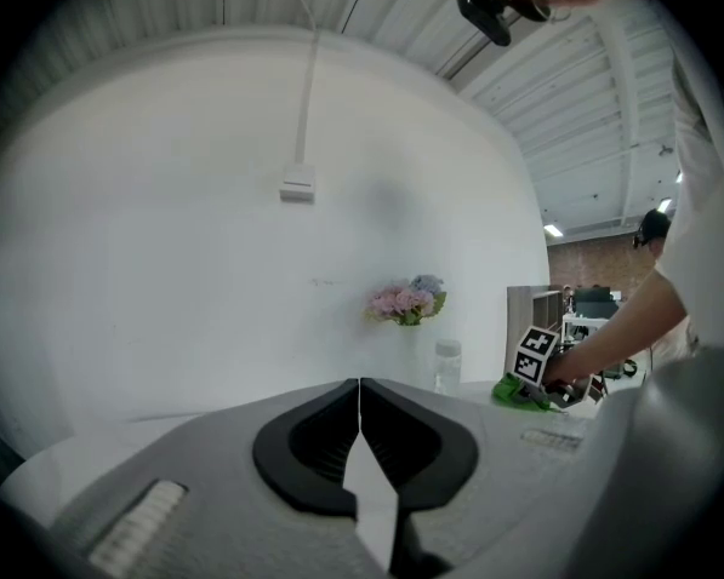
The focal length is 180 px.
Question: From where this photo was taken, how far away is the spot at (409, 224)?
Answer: 22.9 in.

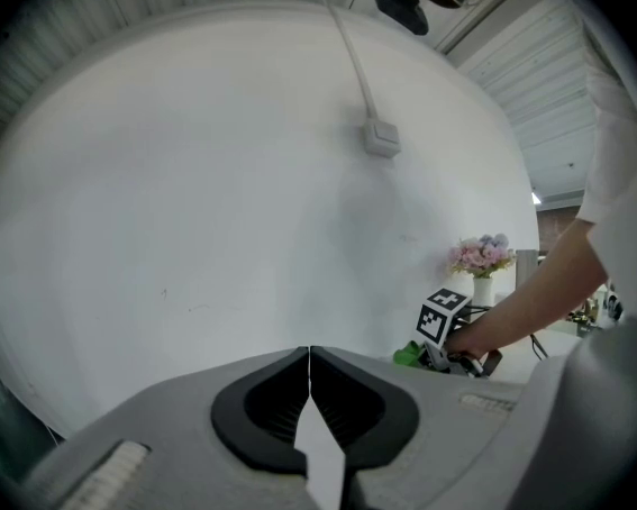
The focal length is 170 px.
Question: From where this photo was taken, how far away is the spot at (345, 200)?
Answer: 14.9 in.

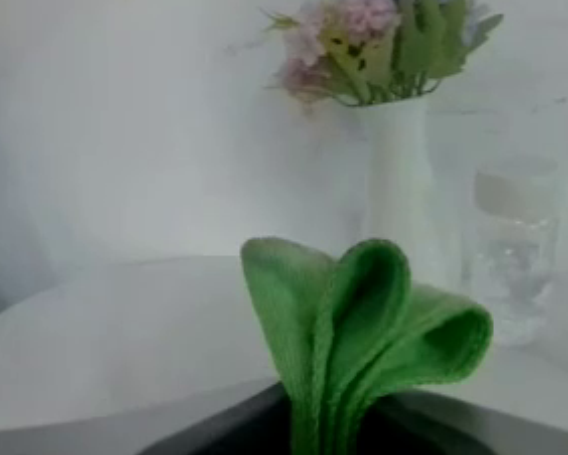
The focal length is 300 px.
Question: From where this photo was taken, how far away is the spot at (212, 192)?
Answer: 19.7 in.

